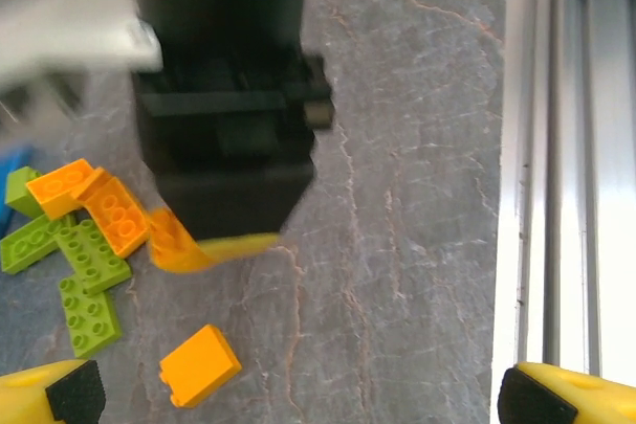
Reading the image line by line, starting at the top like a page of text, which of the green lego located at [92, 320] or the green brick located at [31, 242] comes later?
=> the green lego
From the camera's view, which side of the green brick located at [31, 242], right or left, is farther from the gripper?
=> left
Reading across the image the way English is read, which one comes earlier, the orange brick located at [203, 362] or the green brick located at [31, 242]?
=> the green brick
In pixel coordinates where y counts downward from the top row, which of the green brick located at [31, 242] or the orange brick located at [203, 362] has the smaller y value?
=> the green brick
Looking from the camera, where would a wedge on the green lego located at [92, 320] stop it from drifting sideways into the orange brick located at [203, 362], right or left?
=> right
